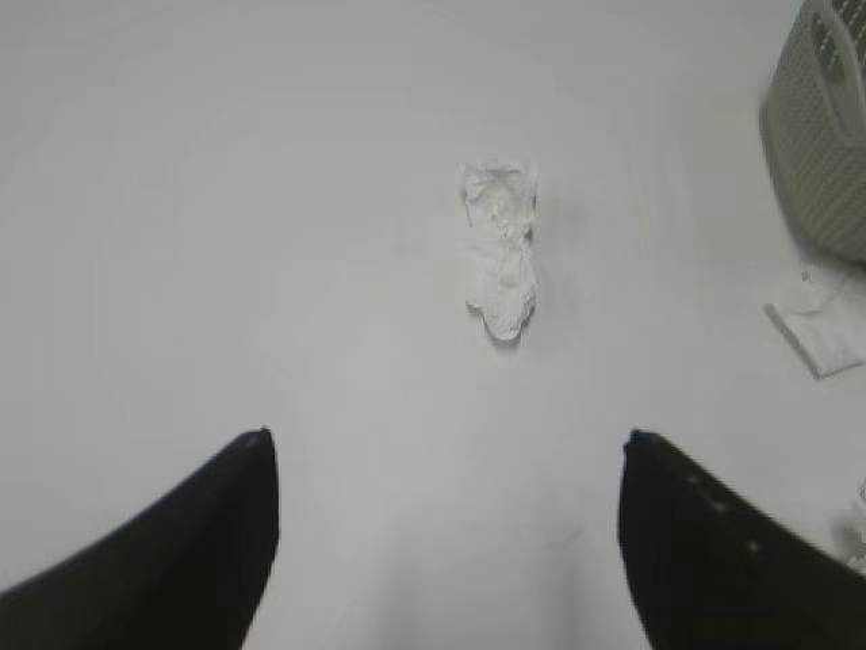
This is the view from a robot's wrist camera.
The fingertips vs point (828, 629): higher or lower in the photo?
In the photo, the fingertips appear higher than point (828, 629).
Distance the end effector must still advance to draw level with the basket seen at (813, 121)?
Something like 26 centimeters.
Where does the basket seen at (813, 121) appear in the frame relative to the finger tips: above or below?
In the frame, the basket seen at (813, 121) is above the finger tips.
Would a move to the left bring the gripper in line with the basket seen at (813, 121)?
No.
